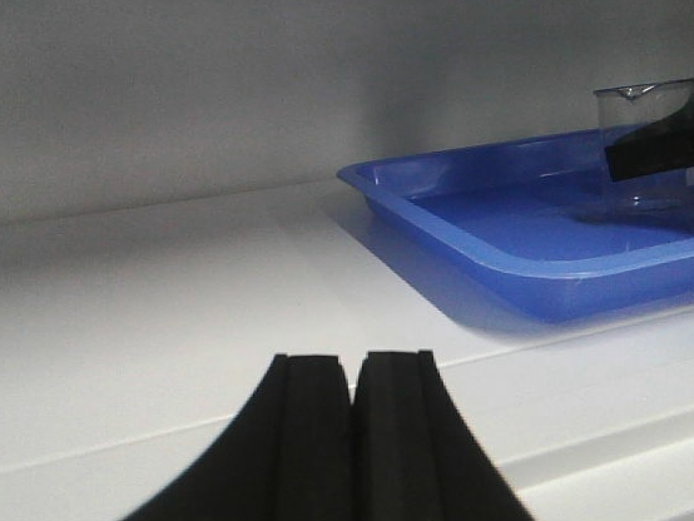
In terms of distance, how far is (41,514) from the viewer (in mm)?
181

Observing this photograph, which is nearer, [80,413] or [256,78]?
[80,413]

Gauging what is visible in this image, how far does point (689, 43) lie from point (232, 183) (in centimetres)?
50.3

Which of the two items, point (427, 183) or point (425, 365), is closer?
point (425, 365)

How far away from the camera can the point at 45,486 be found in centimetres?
19.2

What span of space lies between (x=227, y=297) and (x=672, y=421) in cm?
20.7

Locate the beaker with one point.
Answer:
(648,129)

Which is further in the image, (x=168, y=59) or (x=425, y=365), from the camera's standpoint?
(x=168, y=59)

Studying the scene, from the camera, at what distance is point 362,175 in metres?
0.449

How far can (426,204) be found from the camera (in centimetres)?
44.4

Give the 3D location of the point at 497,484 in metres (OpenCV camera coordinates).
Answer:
(0.019, 0.029, 0.080)

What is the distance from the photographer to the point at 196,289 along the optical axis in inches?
13.11

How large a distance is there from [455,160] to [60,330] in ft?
0.994

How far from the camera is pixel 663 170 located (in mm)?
355

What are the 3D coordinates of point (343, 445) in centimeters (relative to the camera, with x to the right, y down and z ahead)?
(0.0, 2.6, 8.9)

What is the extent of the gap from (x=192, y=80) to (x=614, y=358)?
411 millimetres

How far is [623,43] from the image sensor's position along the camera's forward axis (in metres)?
0.628

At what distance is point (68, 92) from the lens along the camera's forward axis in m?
0.493
